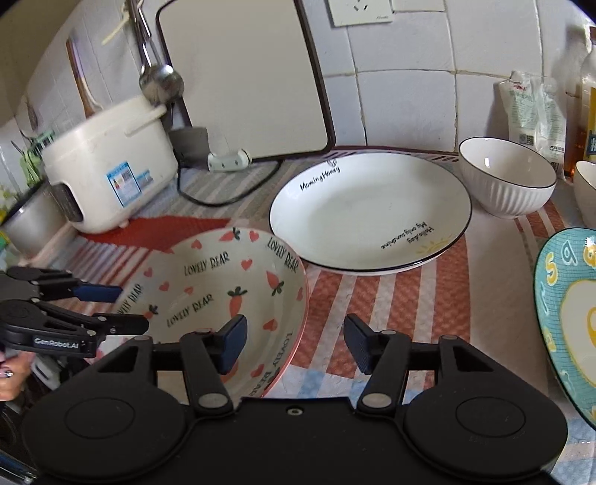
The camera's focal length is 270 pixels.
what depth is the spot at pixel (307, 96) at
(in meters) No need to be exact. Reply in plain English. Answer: About 0.36m.
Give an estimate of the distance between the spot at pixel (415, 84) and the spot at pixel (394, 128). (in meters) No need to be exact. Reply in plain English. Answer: I get 0.08m.
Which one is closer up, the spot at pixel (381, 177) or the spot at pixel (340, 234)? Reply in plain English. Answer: The closer one is the spot at pixel (340, 234).
